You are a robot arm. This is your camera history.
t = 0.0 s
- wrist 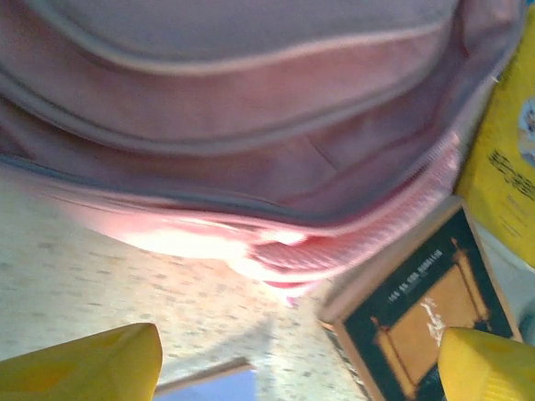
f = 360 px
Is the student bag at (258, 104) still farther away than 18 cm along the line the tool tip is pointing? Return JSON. {"value": false}
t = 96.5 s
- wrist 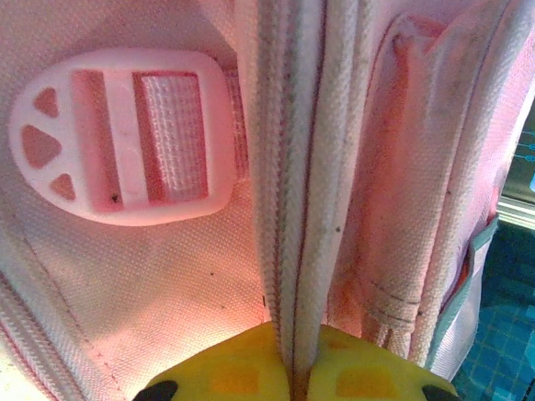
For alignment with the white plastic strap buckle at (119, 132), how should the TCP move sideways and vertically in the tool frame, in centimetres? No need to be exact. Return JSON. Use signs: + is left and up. {"left_cm": 4, "up_cm": 5}
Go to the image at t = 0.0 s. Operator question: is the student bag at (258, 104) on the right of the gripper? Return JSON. {"value": false}
